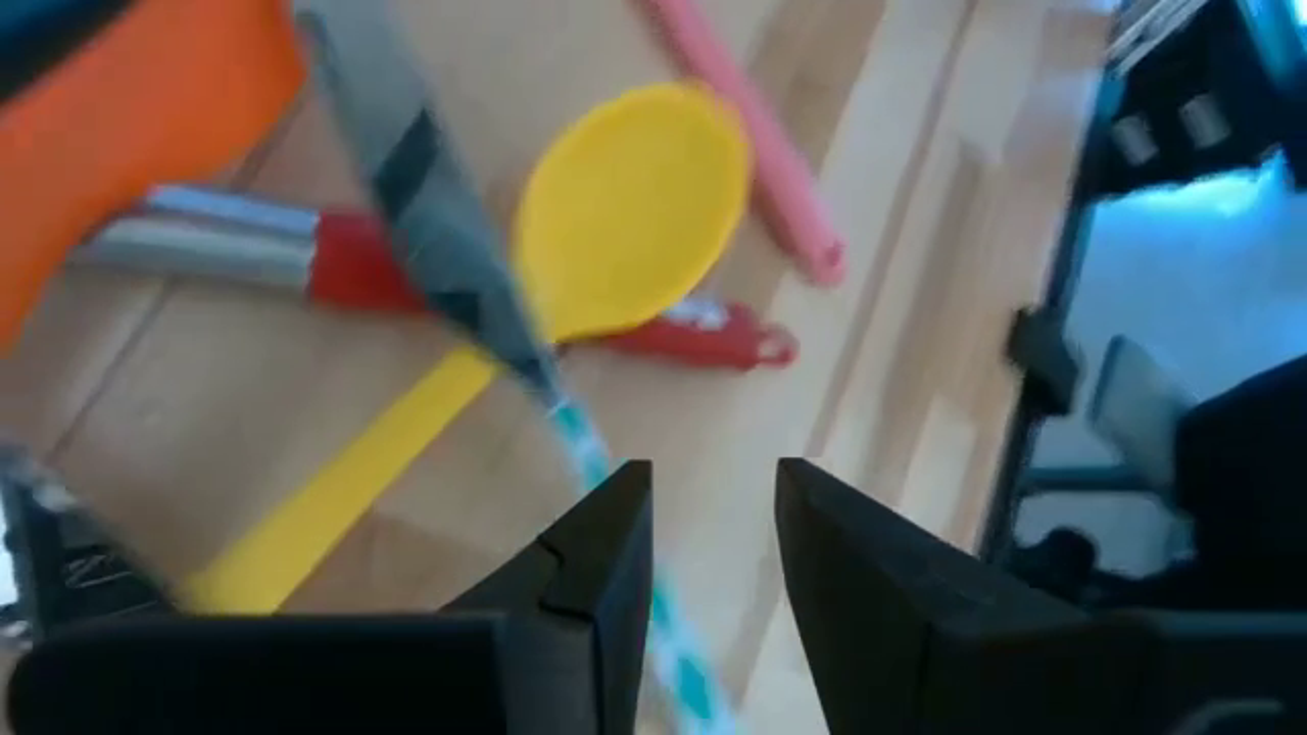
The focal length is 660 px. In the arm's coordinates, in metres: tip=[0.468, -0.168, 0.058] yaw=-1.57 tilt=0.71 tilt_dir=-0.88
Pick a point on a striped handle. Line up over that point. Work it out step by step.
Striped handle: pixel (685, 664)
Where the gripper would land: (550, 468)
Gap right in the image ≈ 0.033 m
Gap up in the image ≈ -0.051 m
Image right, in the arm's axes = (cos(yaw), sin(yaw)) = (cos(-1.57), sin(-1.57)) = (0.001, -1.000)
Image up, in the arm's axes = (-sin(yaw), cos(yaw)) = (1.000, 0.001)
Move = gap right · image right + gap up · image up = 0.033 · (0.001, -1.000) + (-0.051) · (1.000, 0.001) = (-0.051, -0.033) m
New position = tip + move = (0.468, -0.168) + (-0.051, -0.033) = (0.417, -0.201) m
Distance to move = √((-0.051)² + (-0.033)²) = 0.061 m
Lined up already (within 0.02 m)? 0.061 ≥ 0.02, so no
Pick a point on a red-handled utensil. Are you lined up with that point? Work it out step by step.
Red-handled utensil: pixel (703, 335)
Where the gripper would land: (550, 468)
Gap right in the image ≈ 0.034 m
Gap up in the image ≈ 0.034 m
Image right, in the arm's axes = (cos(yaw), sin(yaw)) = (cos(-1.57), sin(-1.57)) = (0.001, -1.000)
Image up, in the arm's axes = (-sin(yaw), cos(yaw)) = (1.000, 0.001)
Move = gap right · image right + gap up · image up = 0.034 · (0.001, -1.000) + 0.034 · (1.000, 0.001) = (0.034, -0.034) m
New position = tip + move = (0.468, -0.168) + (0.034, -0.034) = (0.502, -0.202) m
Distance to move = √(0.034² + (-0.034)²) = 0.048 m
Lined up (within 0.02 m)? 0.048 ≥ 0.02, so no
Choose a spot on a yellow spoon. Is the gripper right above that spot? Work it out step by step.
Yellow spoon: pixel (621, 205)
Where the gripper would land: (550, 468)
Gap right in the image ≈ 0.001 m
Gap up in the image ≈ 0.058 m
Image right, in the arm's axes = (cos(yaw), sin(yaw)) = (cos(-1.57), sin(-1.57)) = (0.001, -1.000)
Image up, in the arm's axes = (-sin(yaw), cos(yaw)) = (1.000, 0.001)
Move = gap right · image right + gap up · image up = 0.001 · (0.001, -1.000) + 0.058 · (1.000, 0.001) = (0.058, -0.001) m
New position = tip + move = (0.468, -0.168) + (0.058, -0.001) = (0.526, -0.169) m
Distance to move = √(0.058² + (-0.001)²) = 0.058 m
Lined up (within 0.02 m)? 0.058 ≥ 0.02, so no
